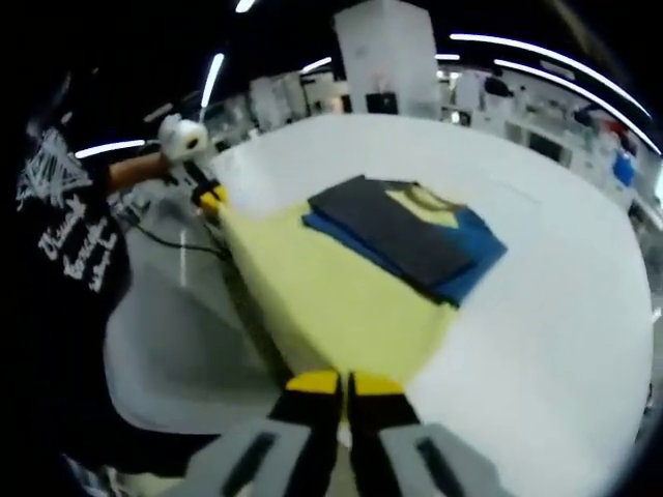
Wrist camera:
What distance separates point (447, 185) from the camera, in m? 0.404
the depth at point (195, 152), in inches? 10.2
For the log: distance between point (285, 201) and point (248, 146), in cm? 109.1
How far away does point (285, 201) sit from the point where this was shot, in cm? 45.7
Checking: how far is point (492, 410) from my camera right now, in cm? 13.1
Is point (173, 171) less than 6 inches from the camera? no
